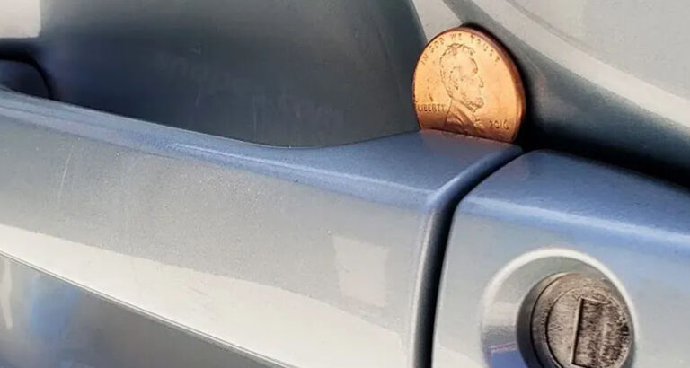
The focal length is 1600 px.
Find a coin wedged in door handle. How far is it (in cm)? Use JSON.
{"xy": [468, 86], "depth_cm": 24.2}
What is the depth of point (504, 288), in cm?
21.6
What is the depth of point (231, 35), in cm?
29.4
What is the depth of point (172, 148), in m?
0.25
